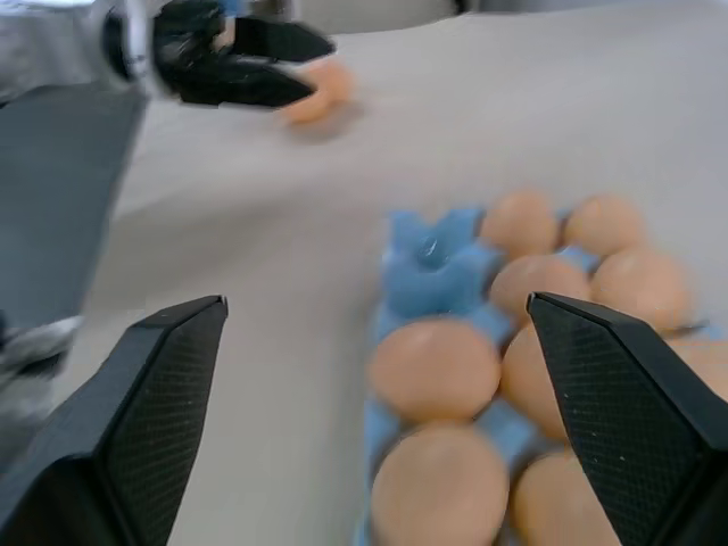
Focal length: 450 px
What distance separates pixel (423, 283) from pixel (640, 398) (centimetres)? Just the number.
14.8
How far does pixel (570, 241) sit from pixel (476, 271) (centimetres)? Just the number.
6.6
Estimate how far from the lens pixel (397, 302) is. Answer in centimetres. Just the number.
21.0
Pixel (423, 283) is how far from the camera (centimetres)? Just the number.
21.3
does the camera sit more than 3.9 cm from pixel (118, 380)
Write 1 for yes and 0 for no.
1
